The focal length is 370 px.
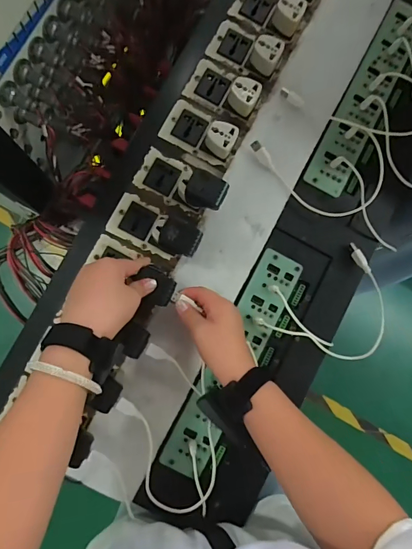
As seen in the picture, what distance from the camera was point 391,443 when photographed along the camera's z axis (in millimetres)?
1244

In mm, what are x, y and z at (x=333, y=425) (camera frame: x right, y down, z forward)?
(425, 502, 1223)

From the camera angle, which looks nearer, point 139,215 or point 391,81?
point 139,215

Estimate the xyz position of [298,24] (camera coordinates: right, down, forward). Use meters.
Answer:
(0.135, -0.361, 0.532)

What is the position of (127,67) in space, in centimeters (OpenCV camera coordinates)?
(-13.0, -34.6, 61.3)

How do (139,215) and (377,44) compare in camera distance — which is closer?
(139,215)

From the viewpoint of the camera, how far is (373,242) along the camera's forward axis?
51.8cm

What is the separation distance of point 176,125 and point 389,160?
0.300 m

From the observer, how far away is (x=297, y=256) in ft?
1.722

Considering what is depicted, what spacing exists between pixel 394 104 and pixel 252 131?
237 mm

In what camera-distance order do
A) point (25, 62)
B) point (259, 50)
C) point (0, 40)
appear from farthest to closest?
1. point (259, 50)
2. point (25, 62)
3. point (0, 40)

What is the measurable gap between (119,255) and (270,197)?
221 millimetres

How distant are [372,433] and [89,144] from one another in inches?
48.96

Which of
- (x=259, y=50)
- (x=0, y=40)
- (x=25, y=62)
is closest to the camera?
(x=0, y=40)

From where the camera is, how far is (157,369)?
49.0cm

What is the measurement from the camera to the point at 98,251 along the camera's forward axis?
19.39 inches

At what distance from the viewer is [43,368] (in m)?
0.319

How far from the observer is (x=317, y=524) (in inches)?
13.33

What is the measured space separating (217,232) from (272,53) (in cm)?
25.5

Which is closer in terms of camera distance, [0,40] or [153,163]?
[0,40]

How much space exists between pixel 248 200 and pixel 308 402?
0.951 m

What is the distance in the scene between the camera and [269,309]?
1.685ft

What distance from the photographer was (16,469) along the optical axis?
289 millimetres
